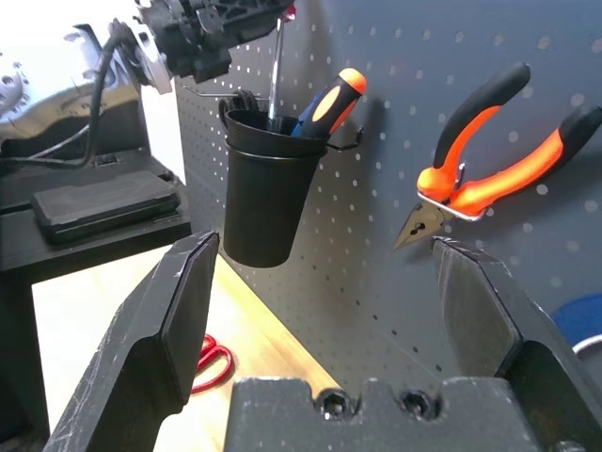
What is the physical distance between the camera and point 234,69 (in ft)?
1.542

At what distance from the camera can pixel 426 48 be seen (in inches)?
9.90

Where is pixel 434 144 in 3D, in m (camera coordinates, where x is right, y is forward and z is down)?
(0.098, 0.265, -0.057)

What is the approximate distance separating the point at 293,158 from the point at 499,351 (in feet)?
0.706

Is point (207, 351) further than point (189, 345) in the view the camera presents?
Yes

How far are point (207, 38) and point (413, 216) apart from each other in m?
0.194

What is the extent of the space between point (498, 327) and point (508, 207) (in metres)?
0.170

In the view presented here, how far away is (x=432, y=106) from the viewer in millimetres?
258

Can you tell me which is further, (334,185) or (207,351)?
(207,351)

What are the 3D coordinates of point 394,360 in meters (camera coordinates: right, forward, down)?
(0.094, 0.355, 0.129)

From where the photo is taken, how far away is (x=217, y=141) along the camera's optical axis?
56.8 centimetres

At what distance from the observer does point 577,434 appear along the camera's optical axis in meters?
0.067

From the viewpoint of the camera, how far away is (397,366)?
353 mm

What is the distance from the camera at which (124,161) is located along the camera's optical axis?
4.379ft

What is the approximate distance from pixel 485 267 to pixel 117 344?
91 mm

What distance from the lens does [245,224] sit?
1.020ft

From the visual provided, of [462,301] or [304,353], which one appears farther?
[304,353]

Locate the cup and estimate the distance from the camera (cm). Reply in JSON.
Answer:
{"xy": [263, 188], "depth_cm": 29.1}
